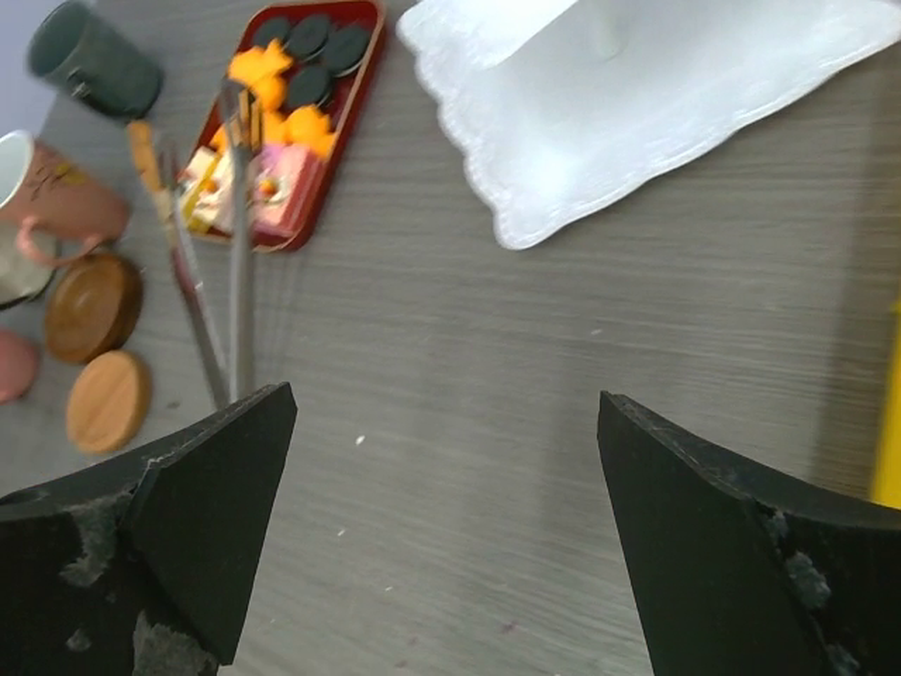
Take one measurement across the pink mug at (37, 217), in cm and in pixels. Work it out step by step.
Physical span ≈ 9.0 cm
Edge pixels: (17, 247), (75, 166)
Span in pixels = √((75 − 17)² + (247 − 166)²) = 100 px
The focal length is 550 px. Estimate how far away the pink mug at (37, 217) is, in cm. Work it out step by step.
Distance from the camera = focal length × physical span ÷ span in pixels = 550 × 9.0 ÷ 100 = 49.5 cm
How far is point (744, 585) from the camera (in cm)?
7.5
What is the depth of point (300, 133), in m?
0.453
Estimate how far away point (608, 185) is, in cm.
33.4
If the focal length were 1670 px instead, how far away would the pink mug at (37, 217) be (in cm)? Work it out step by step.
Distance from the camera = focal length × physical span ÷ span in pixels = 1670 × 9.0 ÷ 100 = 150.3 cm
